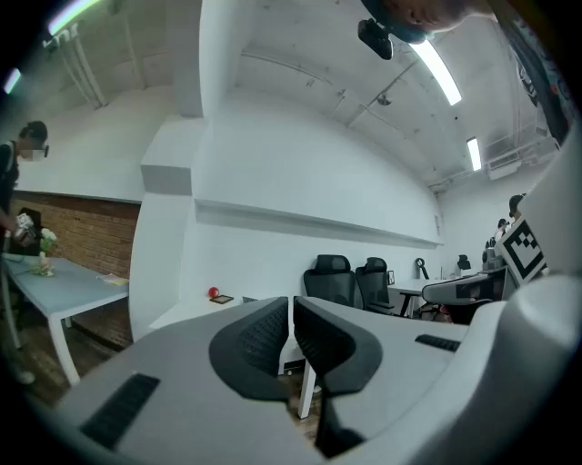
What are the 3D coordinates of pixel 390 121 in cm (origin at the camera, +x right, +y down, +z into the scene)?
(168.3, -187.6, 165.5)

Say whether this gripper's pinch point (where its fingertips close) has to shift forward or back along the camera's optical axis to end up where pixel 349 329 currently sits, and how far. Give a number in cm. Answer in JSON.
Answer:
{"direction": "back", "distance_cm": 5.2}

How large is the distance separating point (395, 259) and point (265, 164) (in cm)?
228.4

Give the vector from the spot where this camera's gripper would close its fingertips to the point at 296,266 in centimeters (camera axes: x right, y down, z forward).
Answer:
(4.4, 28.6, 117.7)

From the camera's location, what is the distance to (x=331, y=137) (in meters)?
1.611

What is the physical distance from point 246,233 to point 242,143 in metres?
0.865

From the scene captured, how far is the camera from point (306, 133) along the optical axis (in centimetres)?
145.6

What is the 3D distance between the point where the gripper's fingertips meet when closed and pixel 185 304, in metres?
1.043

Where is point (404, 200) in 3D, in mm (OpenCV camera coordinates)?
(2001, -551, 2013)

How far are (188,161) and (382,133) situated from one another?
2953 millimetres

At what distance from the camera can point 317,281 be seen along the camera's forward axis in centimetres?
124.3

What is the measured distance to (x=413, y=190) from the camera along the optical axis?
2.302m

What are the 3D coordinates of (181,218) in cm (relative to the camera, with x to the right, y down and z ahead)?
(-80.0, -9.3, 84.2)

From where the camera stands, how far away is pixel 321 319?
0.073 metres

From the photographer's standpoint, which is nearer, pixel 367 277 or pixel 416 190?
pixel 367 277

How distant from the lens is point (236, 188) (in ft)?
3.436

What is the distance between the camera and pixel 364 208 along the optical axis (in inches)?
60.60

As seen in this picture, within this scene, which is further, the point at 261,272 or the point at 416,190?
the point at 416,190

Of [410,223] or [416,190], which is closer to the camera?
[410,223]

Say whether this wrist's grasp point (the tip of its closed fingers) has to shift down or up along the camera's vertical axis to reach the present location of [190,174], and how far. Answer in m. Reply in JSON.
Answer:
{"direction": "up", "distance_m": 0.450}

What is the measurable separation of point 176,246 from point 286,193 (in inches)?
38.15

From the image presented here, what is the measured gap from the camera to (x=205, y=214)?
1.078 meters

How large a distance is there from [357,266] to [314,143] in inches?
61.84

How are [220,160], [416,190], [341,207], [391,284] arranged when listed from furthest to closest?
[416,190] → [391,284] → [341,207] → [220,160]

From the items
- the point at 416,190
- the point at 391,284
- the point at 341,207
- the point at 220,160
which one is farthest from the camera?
the point at 416,190

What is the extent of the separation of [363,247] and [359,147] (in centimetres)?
153.1

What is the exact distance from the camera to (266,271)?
1.181 meters
